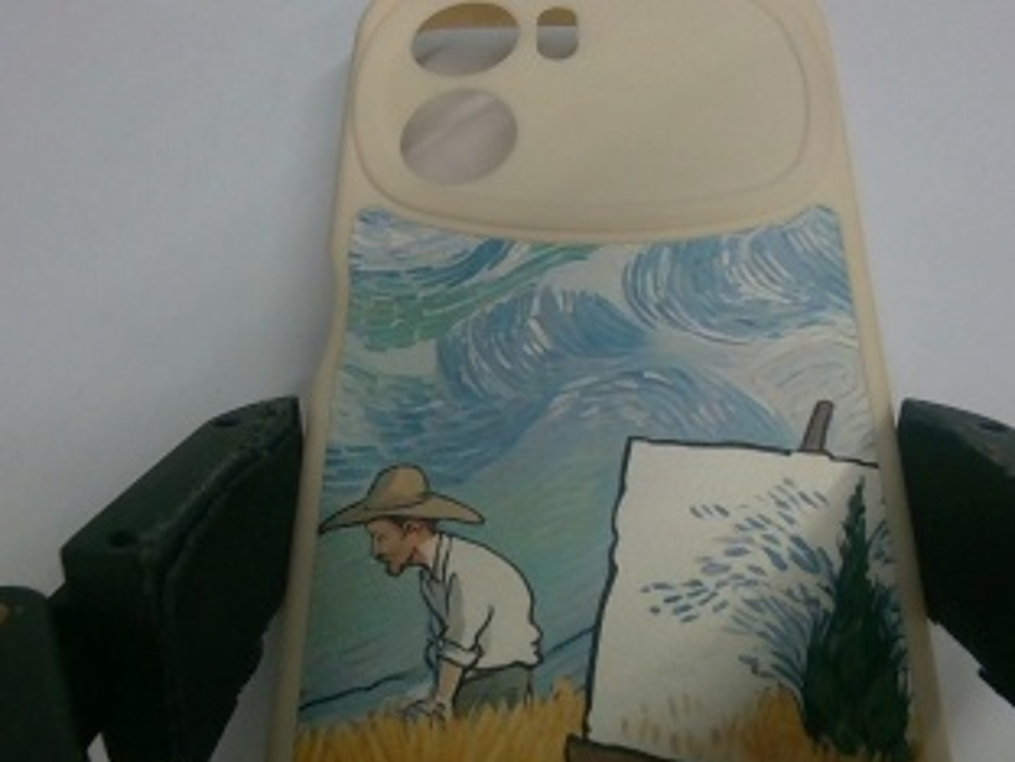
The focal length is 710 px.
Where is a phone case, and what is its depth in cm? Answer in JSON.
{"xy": [606, 594], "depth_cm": 7.9}
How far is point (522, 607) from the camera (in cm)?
7.9
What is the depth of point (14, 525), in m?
0.106
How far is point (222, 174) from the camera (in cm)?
12.6
